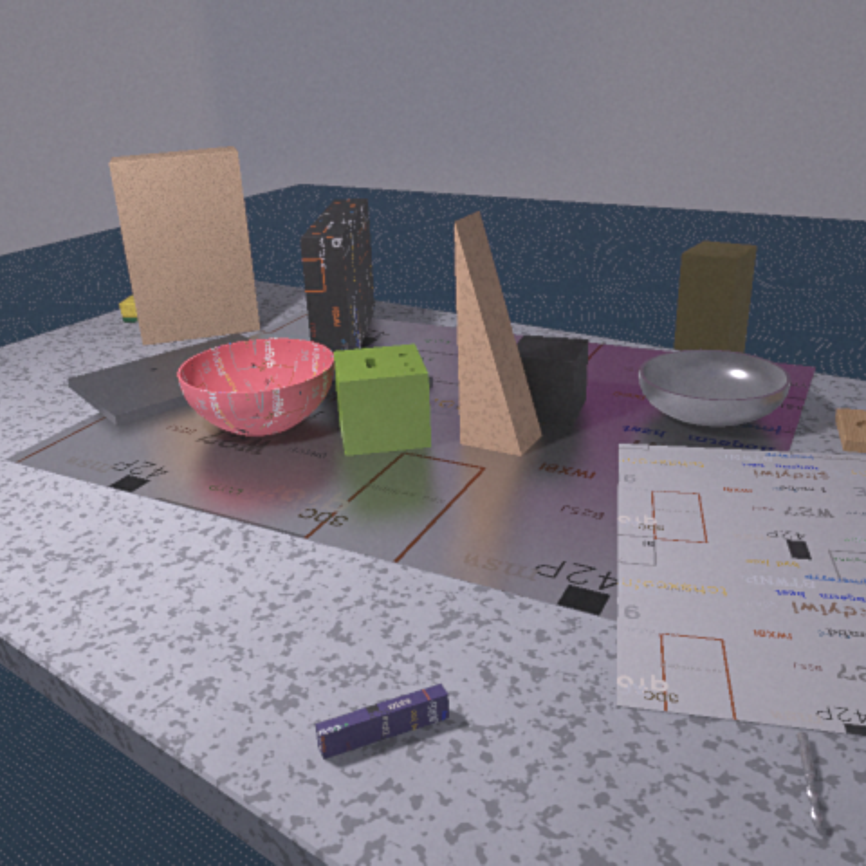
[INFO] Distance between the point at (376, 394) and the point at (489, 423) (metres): 0.092 meters
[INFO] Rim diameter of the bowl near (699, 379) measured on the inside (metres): 0.109 meters
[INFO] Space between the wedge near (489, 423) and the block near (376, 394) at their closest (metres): 0.024 meters
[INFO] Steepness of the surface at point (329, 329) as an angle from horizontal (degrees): 90°
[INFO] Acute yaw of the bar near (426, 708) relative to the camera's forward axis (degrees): 67°
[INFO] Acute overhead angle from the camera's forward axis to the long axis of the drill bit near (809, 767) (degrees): 14°
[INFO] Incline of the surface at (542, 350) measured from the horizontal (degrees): 1°
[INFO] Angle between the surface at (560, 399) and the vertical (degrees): 0°
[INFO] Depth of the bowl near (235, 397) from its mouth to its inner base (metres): 0.046 meters
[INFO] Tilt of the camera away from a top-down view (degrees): 65°
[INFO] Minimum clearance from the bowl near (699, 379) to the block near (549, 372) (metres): 0.044 meters
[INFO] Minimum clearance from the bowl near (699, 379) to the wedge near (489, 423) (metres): 0.091 meters
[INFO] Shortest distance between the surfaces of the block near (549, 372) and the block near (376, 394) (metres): 0.071 meters
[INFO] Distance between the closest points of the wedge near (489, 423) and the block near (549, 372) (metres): 0.020 meters
